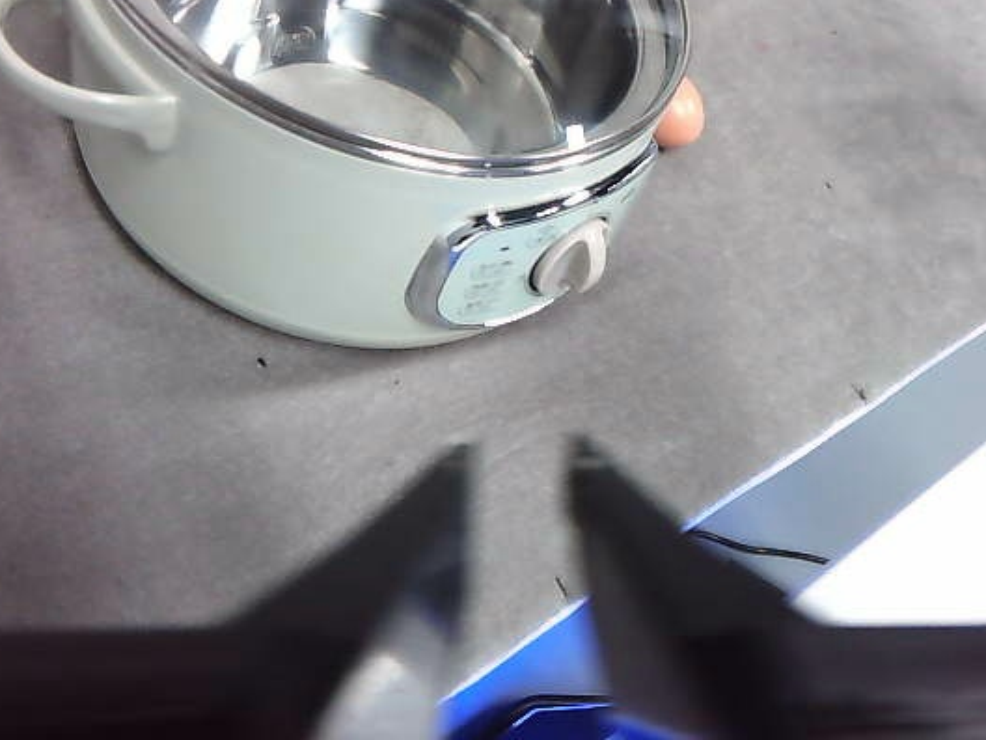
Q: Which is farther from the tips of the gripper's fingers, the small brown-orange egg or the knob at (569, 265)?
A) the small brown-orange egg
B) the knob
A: A
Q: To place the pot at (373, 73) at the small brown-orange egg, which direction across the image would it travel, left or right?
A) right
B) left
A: A
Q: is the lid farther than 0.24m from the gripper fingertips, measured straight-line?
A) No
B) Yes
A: B
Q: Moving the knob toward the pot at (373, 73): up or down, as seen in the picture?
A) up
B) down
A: A
